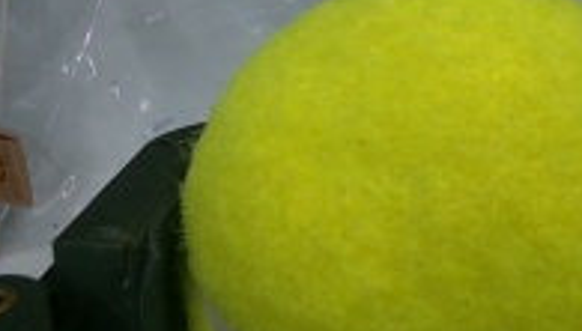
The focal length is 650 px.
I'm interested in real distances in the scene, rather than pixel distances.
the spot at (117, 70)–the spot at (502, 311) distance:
12.0 inches
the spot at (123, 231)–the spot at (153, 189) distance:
0.4 inches
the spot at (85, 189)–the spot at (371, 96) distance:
10.1 inches
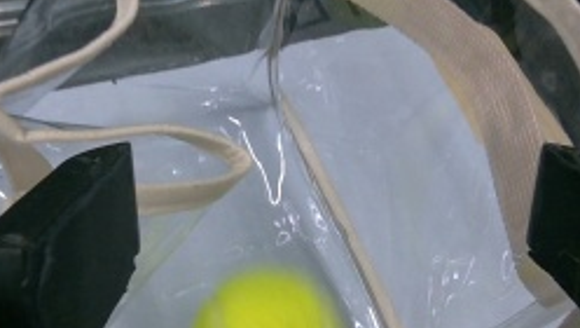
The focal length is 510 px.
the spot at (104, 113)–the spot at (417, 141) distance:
8.8 inches
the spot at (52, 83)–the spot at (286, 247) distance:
7.6 inches
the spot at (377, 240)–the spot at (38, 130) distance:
9.1 inches
